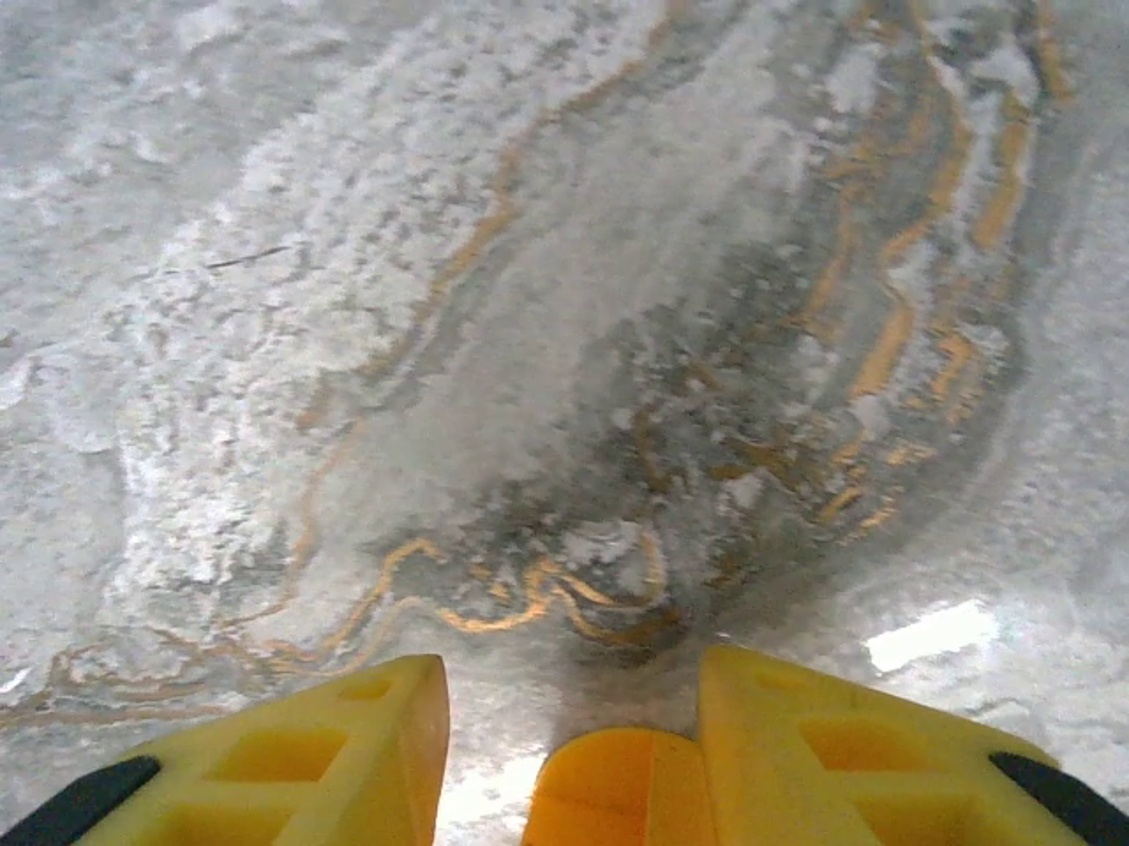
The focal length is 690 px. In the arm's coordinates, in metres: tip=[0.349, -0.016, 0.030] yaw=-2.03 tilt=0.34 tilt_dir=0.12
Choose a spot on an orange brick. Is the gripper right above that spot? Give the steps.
Orange brick: at (609, 794)
Spot straight below the gripper: (592, 632)
Error right in the image ~ 0.003 m
Error up in the image ~ -0.020 m
Image right, in the arm's axes = (cos(yaw), sin(yaw)) = (cos(-2.03), sin(-2.03)) = (-0.443, -0.896)
Image up, in the arm's axes = (-sin(yaw), cos(yaw)) = (0.896, -0.443)
Move = error right * image right + error up * image up = 0.003 * (-0.443, -0.896) + (-0.020) * (0.896, -0.443) = (-0.019, 0.006) m
Target = tip + move = (0.349, -0.016) + (-0.019, 0.006) = (0.330, -0.010) m
Distance to move = sqrt((-0.019)**2 + 0.006**2) = 0.01992 m
Lined up (within 0.02 m)? 0.01992 < 0.02, so yes
